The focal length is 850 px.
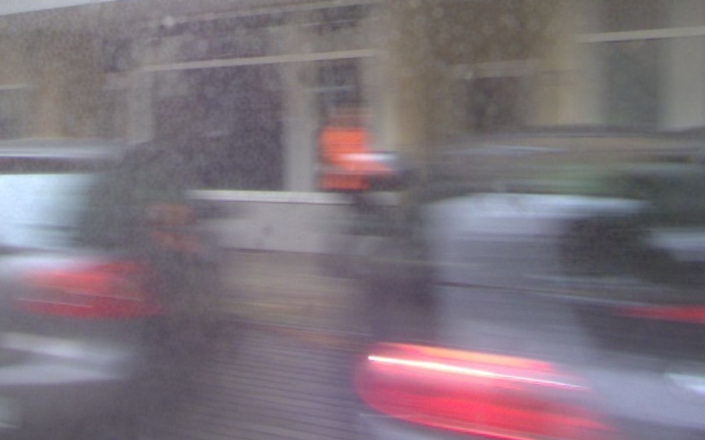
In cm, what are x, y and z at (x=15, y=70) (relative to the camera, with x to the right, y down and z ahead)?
(-507, -216, 1212)

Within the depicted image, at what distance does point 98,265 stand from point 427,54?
7381mm

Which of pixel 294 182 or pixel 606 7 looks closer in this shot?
pixel 606 7

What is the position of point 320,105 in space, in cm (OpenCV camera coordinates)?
(-39, -132, 1011)

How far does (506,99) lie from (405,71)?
1.49 m

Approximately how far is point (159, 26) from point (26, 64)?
8.54ft

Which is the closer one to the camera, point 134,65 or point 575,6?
point 575,6

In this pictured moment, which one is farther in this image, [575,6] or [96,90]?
[96,90]

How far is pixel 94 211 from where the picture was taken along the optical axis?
3.28 metres

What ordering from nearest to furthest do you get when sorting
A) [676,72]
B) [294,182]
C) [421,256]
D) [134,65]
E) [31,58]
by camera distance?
[421,256] → [676,72] → [294,182] → [31,58] → [134,65]

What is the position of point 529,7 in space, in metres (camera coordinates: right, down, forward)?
(2.09, -2.46, 10.31)

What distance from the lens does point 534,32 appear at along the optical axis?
33.9ft

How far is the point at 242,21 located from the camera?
1129 cm

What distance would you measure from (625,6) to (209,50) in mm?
7782

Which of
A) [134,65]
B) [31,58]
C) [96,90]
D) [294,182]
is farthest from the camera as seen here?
[134,65]

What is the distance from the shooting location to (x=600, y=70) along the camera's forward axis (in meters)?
8.85

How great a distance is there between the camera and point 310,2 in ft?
32.9

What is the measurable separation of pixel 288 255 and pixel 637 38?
174 inches

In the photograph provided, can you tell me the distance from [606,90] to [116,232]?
659cm

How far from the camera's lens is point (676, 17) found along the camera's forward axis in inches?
335

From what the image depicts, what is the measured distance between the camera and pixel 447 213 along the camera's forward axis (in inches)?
115

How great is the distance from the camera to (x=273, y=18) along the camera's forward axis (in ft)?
36.3

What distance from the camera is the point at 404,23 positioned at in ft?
31.4
